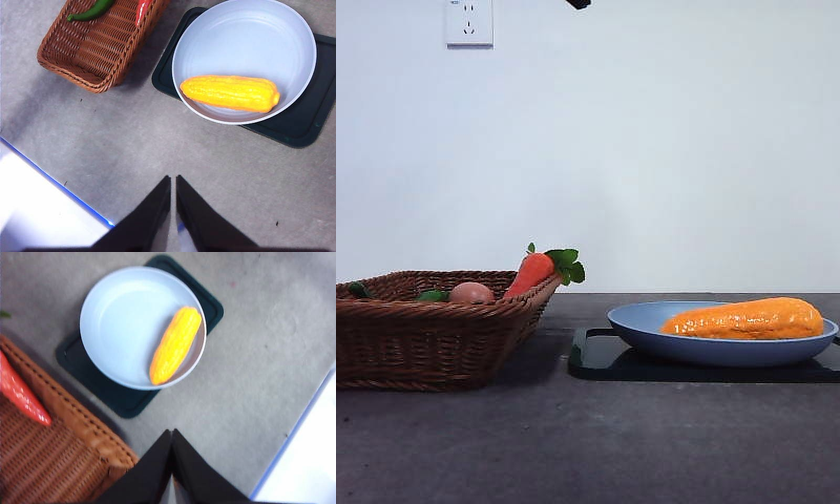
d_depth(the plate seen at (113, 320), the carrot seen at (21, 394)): 8.7 cm
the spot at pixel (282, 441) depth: 42.8 cm
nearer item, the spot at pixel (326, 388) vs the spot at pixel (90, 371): the spot at pixel (90, 371)
